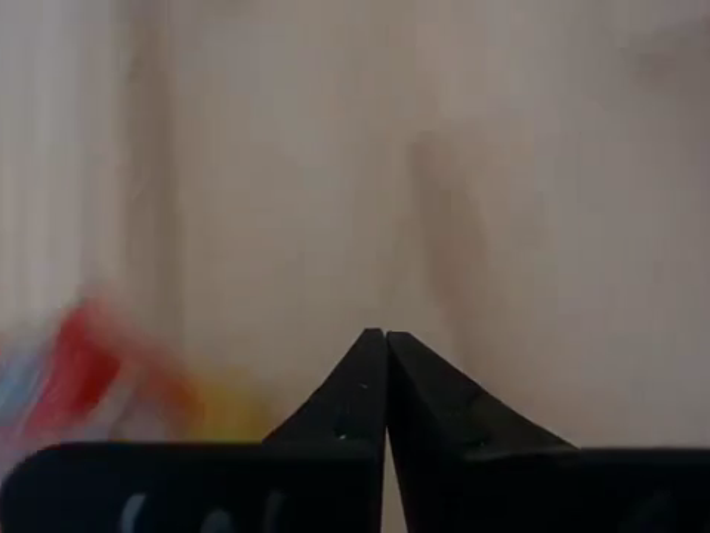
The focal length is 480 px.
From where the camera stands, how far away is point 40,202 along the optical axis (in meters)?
0.249

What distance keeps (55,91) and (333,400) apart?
0.937ft

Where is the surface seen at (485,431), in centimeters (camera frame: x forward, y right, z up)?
(6.2, 1.7, -2.1)

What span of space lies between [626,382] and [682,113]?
0.370ft

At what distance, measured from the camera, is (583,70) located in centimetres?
21.0

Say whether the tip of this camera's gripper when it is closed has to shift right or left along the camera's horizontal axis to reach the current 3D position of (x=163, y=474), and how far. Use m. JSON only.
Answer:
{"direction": "left", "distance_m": 0.022}

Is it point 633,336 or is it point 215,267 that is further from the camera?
point 215,267

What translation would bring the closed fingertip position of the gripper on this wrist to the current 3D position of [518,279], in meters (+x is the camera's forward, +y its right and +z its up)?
(0.082, 0.056, 0.015)

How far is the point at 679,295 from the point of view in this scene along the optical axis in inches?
7.02

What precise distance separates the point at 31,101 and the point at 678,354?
1.122ft

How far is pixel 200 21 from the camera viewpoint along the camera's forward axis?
260mm

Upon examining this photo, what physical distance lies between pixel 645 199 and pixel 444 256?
82mm

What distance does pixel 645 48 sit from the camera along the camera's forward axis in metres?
0.207

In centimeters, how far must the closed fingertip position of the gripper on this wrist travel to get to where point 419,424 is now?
3.5

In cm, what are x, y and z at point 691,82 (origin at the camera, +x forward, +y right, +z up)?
(19.9, 13.9, 7.6)

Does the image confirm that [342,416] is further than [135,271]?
No

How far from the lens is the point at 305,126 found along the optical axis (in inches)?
9.02

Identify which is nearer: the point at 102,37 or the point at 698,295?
the point at 698,295

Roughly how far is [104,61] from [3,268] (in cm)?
12.6

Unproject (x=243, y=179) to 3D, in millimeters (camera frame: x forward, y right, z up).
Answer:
(228, -53, 41)

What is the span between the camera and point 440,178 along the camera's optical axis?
20.9 centimetres

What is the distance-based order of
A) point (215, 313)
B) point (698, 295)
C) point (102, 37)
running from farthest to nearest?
1. point (102, 37)
2. point (215, 313)
3. point (698, 295)

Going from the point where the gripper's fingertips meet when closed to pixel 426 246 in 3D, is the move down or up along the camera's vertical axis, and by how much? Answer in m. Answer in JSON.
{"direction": "up", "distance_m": 0.029}

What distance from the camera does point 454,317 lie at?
7.55 inches

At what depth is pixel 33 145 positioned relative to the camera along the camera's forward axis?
26.1 cm

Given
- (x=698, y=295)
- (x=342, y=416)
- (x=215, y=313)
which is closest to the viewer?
(x=342, y=416)

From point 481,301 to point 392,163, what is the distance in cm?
7.2
